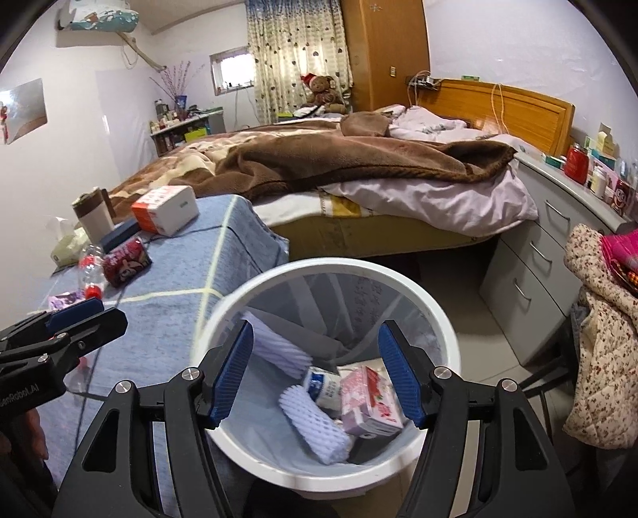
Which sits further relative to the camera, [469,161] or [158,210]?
[469,161]

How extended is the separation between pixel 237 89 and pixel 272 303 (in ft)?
9.166

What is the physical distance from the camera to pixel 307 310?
319 mm

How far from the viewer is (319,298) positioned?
1.021 ft

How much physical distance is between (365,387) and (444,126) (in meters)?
1.388

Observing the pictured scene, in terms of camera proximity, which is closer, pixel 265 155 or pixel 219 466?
pixel 219 466

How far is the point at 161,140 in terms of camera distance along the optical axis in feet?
6.629

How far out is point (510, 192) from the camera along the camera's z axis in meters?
0.504

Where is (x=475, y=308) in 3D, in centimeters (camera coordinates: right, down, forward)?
(62.1, 16.8, 77.6)

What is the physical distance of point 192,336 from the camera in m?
0.230

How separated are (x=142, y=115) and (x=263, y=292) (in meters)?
2.690

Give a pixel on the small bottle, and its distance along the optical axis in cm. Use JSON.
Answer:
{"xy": [321, 385], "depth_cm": 27.2}

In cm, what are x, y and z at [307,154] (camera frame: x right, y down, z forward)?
(-1.5, -31.2, 65.0)

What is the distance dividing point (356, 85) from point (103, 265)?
250.2 centimetres

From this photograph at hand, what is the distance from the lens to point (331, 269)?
29.0 cm

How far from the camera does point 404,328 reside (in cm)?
26.3

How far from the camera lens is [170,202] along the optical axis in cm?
38.7

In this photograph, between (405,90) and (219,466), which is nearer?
(219,466)
